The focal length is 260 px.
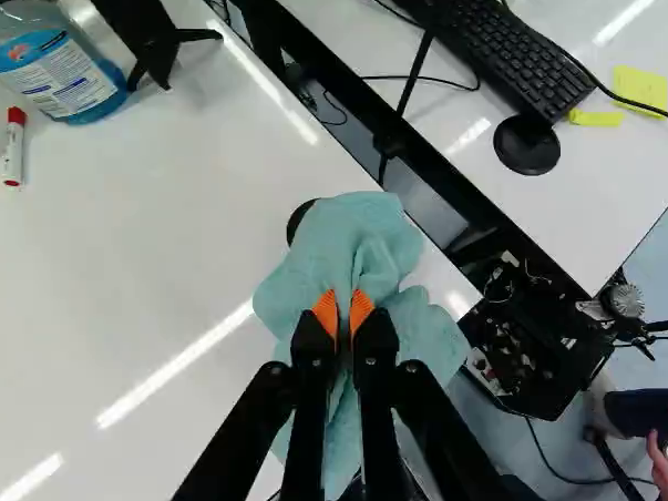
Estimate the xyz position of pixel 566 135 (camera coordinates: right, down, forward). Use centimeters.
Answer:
(31.9, -15.8, 34.8)

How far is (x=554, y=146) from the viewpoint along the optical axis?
1.121ft

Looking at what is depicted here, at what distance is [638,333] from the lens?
640mm

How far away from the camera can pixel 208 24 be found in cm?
41.1

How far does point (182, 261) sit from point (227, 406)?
0.579 ft

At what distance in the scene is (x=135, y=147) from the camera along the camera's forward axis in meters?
0.367

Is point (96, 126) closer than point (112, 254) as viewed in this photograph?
No

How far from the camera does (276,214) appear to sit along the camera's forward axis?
1.118 feet

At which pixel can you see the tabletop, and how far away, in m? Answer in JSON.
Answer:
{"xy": [113, 267], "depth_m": 0.331}

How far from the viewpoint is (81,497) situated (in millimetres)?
270

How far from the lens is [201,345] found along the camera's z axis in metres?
0.307

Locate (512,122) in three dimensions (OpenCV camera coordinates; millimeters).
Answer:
(242, -174, 350)

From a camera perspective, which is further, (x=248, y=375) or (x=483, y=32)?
(x=483, y=32)

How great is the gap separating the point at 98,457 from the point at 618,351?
1.539 metres

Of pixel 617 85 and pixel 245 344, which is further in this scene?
pixel 617 85

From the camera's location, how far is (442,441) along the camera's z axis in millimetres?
90

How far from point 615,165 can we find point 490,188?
184 mm

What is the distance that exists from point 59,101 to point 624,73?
30.74 inches
